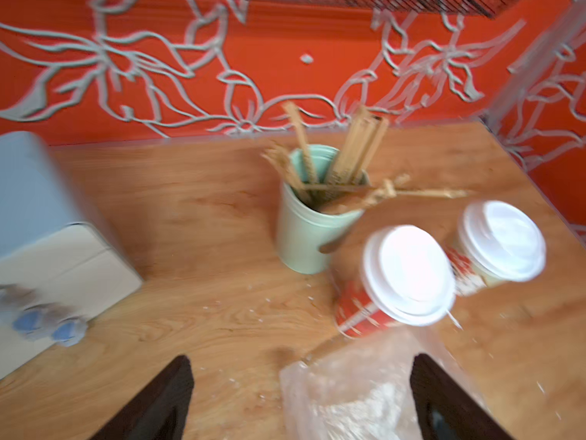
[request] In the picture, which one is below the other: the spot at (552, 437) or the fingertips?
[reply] the spot at (552, 437)
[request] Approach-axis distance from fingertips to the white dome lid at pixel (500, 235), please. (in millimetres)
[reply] roughly 171 millimetres
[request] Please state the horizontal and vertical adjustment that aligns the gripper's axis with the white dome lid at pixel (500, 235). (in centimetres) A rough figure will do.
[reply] right: 21 centimetres, then down: 5 centimetres
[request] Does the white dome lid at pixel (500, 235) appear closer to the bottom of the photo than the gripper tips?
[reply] no
